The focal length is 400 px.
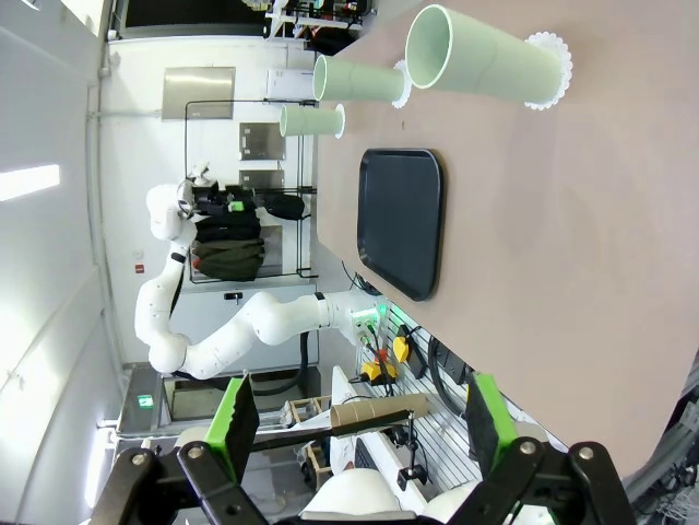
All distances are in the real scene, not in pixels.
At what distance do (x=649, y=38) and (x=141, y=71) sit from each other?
4.481 m

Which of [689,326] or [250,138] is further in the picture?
[250,138]

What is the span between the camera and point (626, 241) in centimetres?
31.2

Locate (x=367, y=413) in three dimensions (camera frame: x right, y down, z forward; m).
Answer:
(0.040, 0.340, 0.915)

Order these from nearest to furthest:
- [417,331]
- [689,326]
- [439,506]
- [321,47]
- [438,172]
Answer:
[689,326] < [439,506] < [438,172] < [417,331] < [321,47]

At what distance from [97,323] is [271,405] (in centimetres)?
251.6

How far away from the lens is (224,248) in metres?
4.071

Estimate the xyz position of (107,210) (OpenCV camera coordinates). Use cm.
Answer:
(-270.8, -69.9, 377.5)

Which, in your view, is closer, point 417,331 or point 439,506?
point 439,506

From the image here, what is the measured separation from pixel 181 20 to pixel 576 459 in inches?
189.44

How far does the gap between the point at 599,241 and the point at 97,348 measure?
14.601ft

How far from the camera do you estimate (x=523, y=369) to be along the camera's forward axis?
46.1 cm

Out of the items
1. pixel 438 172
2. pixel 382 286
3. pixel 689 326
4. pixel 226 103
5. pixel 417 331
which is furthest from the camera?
pixel 226 103

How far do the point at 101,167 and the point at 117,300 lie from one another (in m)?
1.565

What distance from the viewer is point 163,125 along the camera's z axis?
12.115ft

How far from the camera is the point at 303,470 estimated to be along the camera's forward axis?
3.330 m

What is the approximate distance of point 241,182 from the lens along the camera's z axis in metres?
4.160

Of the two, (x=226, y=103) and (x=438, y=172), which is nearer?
(x=438, y=172)

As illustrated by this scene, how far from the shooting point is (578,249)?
1.216ft

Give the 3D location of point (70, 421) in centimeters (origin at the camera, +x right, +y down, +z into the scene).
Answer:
(-232.2, 122.6, 251.1)

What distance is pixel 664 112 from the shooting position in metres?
0.247

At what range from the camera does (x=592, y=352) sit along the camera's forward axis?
35.7 cm

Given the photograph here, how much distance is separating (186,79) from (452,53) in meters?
4.230
